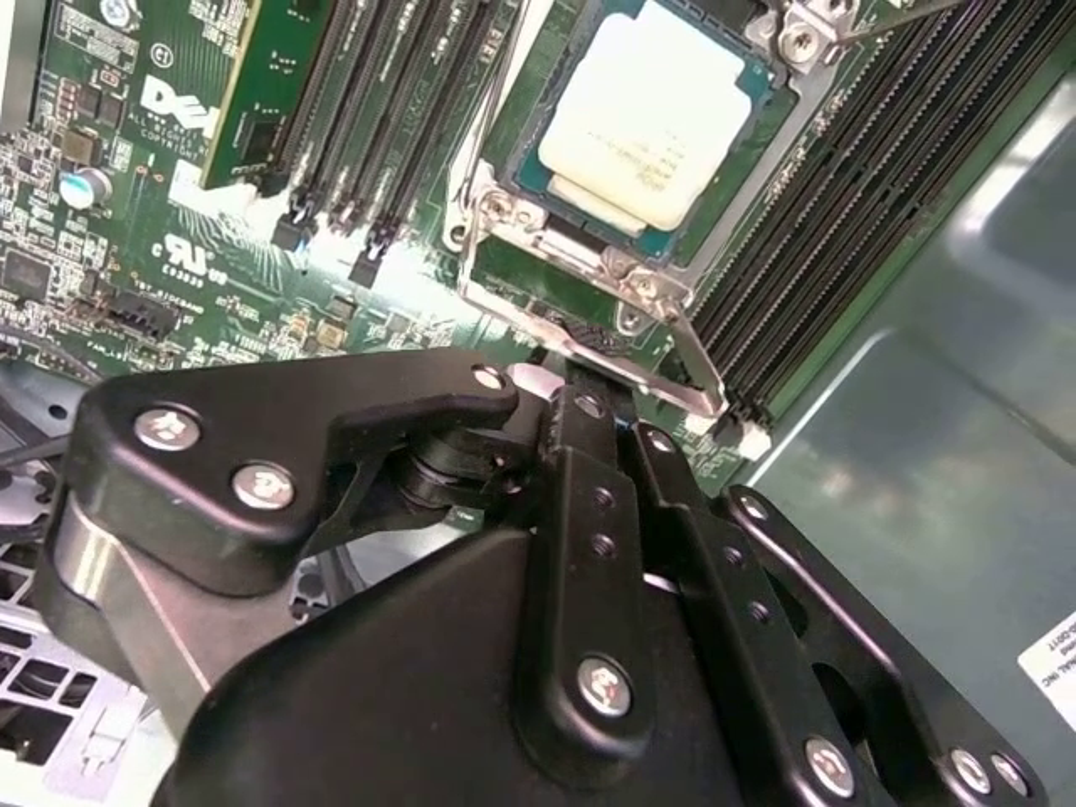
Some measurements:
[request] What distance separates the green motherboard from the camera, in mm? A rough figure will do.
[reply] 174 millimeters.
